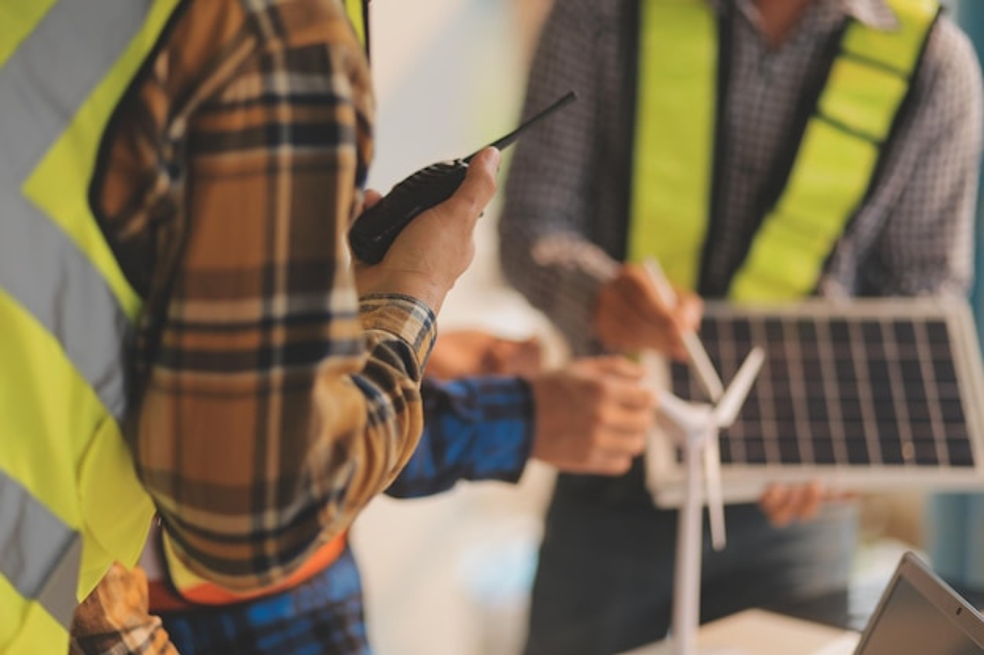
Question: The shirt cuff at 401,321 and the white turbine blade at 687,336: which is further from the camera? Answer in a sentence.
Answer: Comparing the white turbine blade at 687,336 and the shirt cuff at 401,321, the more distant object is the white turbine blade.

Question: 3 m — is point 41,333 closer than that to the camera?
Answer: yes

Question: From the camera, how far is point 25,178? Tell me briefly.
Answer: The depth at point 25,178 is 1.43 m.

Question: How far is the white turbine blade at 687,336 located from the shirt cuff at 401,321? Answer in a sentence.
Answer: The distance separating the white turbine blade at 687,336 and the shirt cuff at 401,321 is roughly 1.03 m.

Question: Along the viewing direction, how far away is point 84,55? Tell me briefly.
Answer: The camera is separated from point 84,55 by 1.42 m.

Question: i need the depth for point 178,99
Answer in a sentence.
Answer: Relative to the camera, point 178,99 sits at a depth of 1.42 m.

